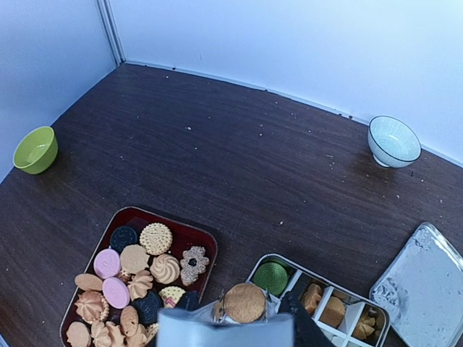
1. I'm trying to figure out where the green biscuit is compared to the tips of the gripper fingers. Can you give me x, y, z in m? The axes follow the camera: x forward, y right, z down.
(0.177, 0.040, 0.071)
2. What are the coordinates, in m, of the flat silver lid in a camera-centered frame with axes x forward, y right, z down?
(0.280, 0.289, 0.167)
